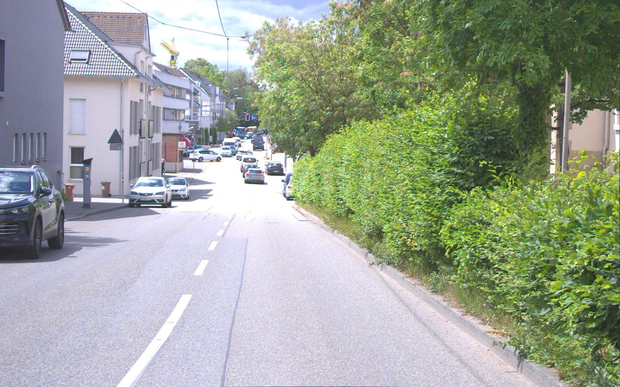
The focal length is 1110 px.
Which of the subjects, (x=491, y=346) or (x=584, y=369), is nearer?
(x=584, y=369)

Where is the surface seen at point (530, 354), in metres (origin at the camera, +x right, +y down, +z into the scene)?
(1.76, 1.29, 8.75)

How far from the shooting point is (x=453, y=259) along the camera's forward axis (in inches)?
557

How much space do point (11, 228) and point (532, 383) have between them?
12.0 m

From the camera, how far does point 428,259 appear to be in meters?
15.4

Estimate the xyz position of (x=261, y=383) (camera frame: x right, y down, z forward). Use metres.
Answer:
(-0.33, 1.39, 8.01)

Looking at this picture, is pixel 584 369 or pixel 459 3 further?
pixel 459 3

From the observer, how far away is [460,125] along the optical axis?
1383 cm

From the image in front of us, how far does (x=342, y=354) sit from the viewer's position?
9349mm

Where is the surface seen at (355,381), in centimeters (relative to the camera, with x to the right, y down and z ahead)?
(35, 142, 824)

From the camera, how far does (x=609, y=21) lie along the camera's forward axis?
11.3 m

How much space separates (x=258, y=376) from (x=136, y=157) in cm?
6120

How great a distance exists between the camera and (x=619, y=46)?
11.6m

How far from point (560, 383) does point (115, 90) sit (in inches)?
2453

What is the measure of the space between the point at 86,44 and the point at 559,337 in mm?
63977

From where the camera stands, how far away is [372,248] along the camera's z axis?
21.6 m

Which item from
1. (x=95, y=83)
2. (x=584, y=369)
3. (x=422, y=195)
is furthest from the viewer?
(x=95, y=83)

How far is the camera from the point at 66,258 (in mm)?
18725

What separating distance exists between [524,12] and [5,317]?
241 inches

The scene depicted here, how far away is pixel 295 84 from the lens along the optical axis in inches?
1933

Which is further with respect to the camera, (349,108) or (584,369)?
(349,108)

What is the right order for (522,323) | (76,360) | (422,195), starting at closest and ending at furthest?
(76,360)
(522,323)
(422,195)

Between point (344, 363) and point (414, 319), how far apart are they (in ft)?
9.74
